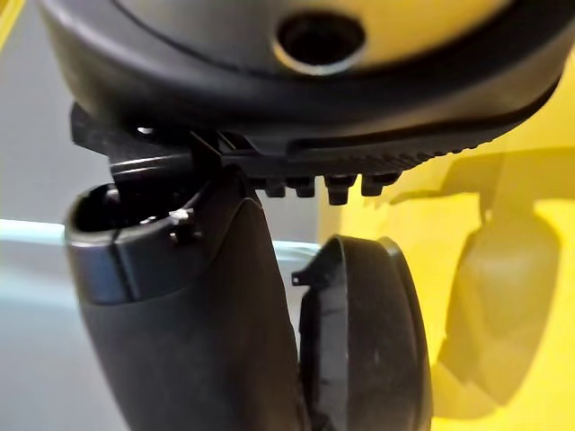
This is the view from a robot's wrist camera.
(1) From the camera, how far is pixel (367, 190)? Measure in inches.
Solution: Around 4.2 in.
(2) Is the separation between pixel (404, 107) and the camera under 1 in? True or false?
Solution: False.
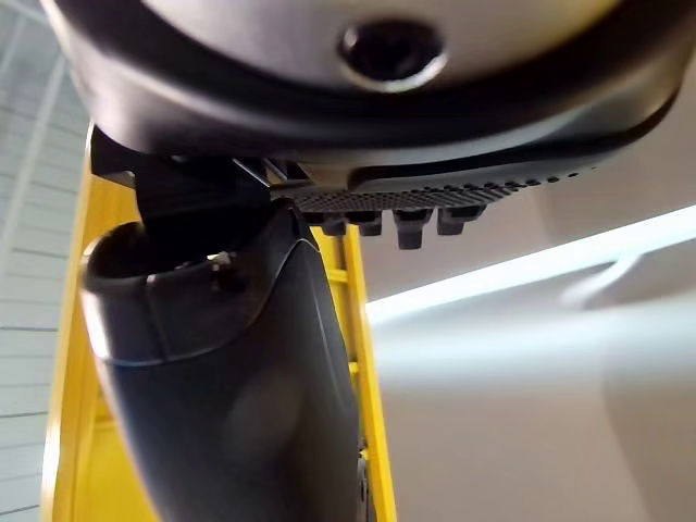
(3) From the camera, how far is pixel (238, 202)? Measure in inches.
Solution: Around 2.4 in.
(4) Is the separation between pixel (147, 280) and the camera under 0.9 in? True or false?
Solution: False.
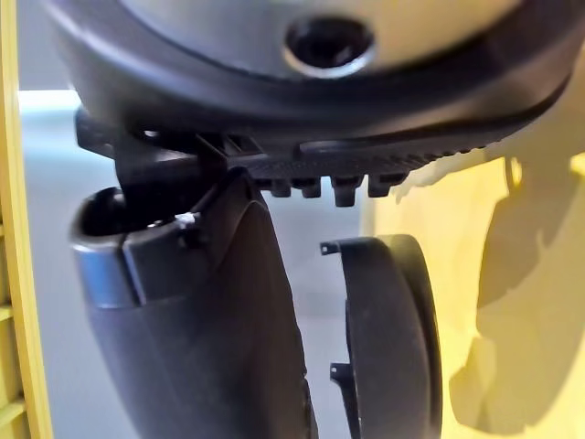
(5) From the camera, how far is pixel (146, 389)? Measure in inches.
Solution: Around 2.4 in.
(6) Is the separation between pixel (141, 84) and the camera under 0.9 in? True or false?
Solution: False.
